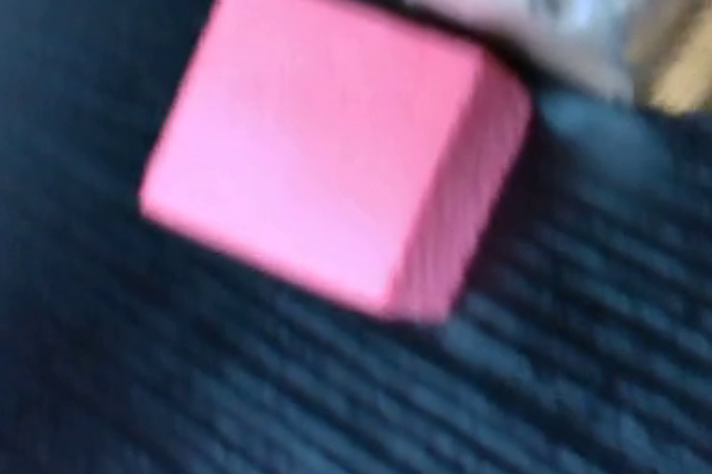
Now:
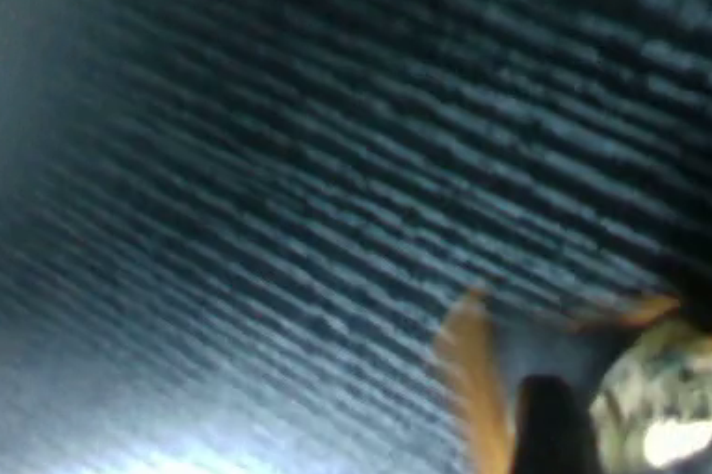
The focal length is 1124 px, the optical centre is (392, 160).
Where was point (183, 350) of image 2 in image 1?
out of view
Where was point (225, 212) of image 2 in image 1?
out of view
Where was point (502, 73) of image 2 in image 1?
out of view
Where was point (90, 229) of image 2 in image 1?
out of view
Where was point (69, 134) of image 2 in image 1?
out of view
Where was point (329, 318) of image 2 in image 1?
out of view
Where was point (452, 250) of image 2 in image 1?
out of view
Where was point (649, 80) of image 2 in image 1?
out of view
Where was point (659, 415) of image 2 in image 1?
out of view
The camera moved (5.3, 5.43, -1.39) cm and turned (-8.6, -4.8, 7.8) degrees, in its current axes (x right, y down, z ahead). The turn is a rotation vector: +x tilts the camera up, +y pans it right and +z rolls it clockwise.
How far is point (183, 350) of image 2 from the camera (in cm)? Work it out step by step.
Match in image 1: out of view, so can't triangulate
Estimated depth ≈ 19.4 cm
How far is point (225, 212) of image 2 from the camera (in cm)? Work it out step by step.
Match in image 1: out of view, so can't triangulate
Estimated depth ≈ 19.2 cm
